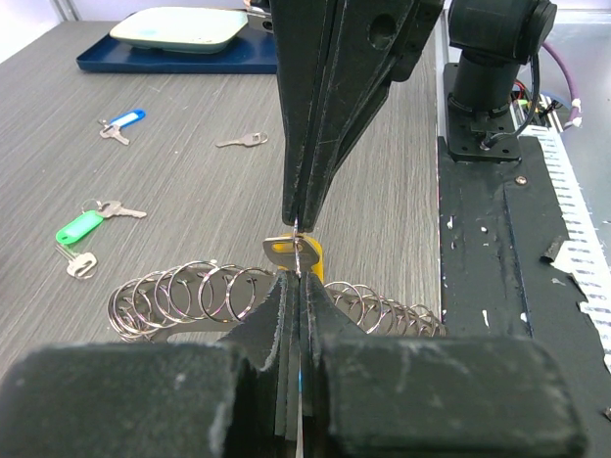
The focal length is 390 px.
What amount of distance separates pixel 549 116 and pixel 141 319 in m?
0.47

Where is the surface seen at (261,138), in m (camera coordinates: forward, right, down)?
(0.447, -0.050, -0.105)

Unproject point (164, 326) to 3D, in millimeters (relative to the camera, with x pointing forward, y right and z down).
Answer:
(152, -56, 39)

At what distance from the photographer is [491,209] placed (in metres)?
0.35

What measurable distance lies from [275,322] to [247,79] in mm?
513

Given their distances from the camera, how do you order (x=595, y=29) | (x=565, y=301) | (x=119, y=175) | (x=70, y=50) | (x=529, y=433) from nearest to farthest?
(x=529, y=433)
(x=565, y=301)
(x=119, y=175)
(x=595, y=29)
(x=70, y=50)

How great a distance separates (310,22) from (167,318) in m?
0.12

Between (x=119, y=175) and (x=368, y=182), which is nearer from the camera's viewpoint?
(x=368, y=182)

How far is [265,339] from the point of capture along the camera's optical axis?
3.21 inches

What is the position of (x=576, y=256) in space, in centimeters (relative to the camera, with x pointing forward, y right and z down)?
(30.7, 21.9, 2.3)

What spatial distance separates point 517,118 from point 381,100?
341mm

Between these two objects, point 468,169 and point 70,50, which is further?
point 70,50

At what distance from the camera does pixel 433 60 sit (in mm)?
545

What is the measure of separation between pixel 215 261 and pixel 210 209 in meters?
0.07

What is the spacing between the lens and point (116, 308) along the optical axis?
157 mm

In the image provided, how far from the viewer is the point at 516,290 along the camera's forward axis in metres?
0.29

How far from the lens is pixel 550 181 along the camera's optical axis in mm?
363

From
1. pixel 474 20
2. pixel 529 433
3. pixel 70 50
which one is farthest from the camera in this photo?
pixel 70 50

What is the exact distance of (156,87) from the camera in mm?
548

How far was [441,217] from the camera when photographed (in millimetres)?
347

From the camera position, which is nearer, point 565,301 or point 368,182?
point 565,301

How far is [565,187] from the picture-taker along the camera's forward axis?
359 mm

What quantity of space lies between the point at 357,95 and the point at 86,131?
18.50 inches
